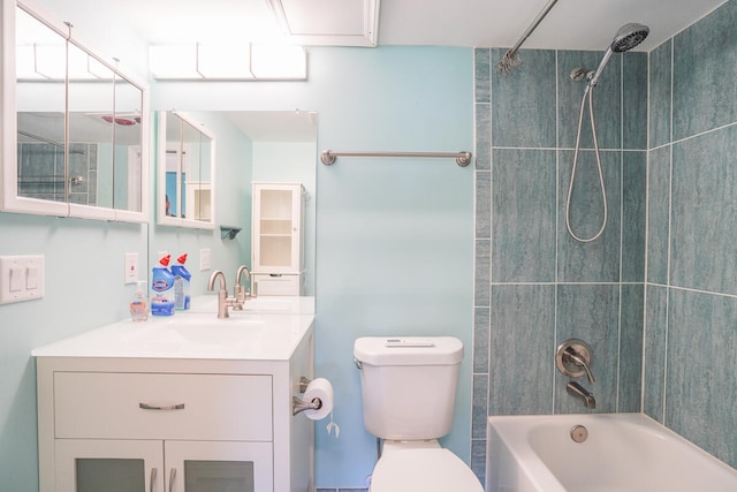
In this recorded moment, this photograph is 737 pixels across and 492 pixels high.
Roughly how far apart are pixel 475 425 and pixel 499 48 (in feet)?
5.53

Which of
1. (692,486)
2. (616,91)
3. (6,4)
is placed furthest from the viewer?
(616,91)

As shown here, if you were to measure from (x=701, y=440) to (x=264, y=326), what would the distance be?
1.73 meters

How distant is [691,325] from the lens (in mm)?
1337

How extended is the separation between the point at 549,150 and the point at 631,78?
489mm

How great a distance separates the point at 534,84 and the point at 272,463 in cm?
177

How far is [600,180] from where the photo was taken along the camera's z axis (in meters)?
1.51

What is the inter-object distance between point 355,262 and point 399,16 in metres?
1.00

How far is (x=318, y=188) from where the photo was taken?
1.54m

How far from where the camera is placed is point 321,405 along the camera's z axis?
3.78ft

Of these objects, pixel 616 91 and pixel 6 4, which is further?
pixel 616 91

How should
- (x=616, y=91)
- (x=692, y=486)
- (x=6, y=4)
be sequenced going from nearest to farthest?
(x=6, y=4), (x=692, y=486), (x=616, y=91)

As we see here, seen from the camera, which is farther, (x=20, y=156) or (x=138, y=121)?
(x=138, y=121)

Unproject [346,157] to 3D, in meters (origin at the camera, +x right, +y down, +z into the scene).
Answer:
(-0.10, -0.40, 1.54)

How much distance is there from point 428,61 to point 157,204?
1.37 m

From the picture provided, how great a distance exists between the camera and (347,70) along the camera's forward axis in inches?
60.4

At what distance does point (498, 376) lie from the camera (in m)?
1.55

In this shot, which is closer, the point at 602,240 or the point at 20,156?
the point at 20,156

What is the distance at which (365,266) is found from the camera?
5.09 ft

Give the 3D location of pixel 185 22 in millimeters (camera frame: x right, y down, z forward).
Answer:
(-750, -918, 1415)

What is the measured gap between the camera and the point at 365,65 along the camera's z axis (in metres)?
1.53

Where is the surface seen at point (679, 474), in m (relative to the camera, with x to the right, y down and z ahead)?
(1.19, 0.87, 1.32)

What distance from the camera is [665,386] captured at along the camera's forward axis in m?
1.45
